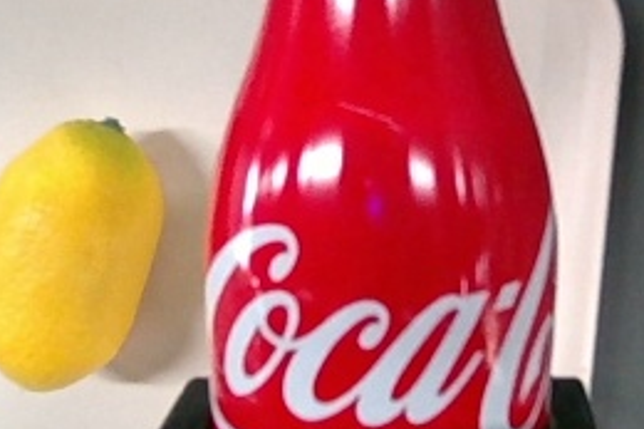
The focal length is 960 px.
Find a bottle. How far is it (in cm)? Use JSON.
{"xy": [380, 271], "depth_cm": 10.9}
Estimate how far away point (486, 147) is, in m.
0.114
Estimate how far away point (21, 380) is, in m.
0.274
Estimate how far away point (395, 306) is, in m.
0.110
